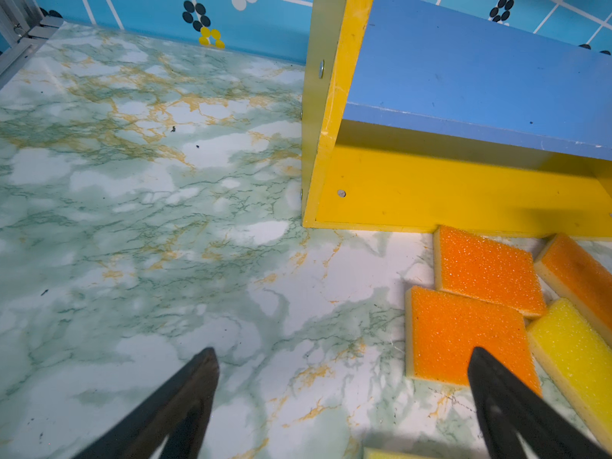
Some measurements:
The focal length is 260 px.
Tell me whether the surface at x=360, y=106 is closer to the camera than the surface at x=43, y=386. Return JSON. -> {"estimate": true}
The surface at x=44, y=268 or the surface at x=245, y=417: which one is farther away from the camera? Return JSON. -> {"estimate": "surface at x=44, y=268"}
Could you estimate how far the surface at x=265, y=329 is from the camera? In mm, please. Return JSON. -> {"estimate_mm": 224}
Along the viewing direction, how far away is the surface at x=33, y=393? In mm, please. Return JSON. -> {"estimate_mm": 195}
Give the depth of the surface at x=207, y=389 relative to the camera. In mm, please. Return JSON. -> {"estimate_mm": 99}
how far the surface at x=265, y=329 from the surface at x=207, y=389
In mm, please. Return JSON. -> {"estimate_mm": 127}
